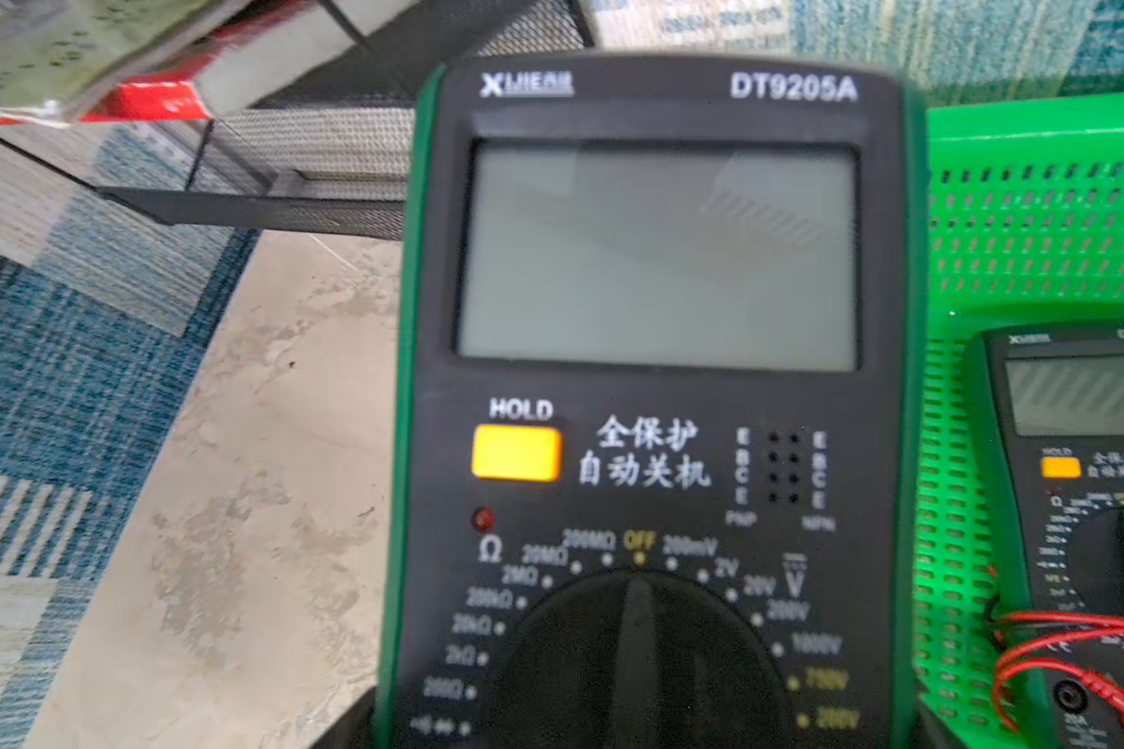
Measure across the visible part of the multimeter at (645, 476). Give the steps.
True size ≈ 7.6 cm
Edge pixels: (394, 472), (913, 482)
Apparent size = √((913 - 394)² + (482 - 472)²) = 519 px
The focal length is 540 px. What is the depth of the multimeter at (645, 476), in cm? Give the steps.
Distance = focal length · true size / apparent size = 540 · 7.6 / 519 = 7.9 cm
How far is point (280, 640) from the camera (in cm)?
35.3
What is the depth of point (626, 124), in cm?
8.3
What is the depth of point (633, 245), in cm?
8.2
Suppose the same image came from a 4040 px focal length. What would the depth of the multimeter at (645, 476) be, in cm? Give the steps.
Distance = focal length · true size / apparent size = 4040 · 7.6 / 519 = 59.2 cm
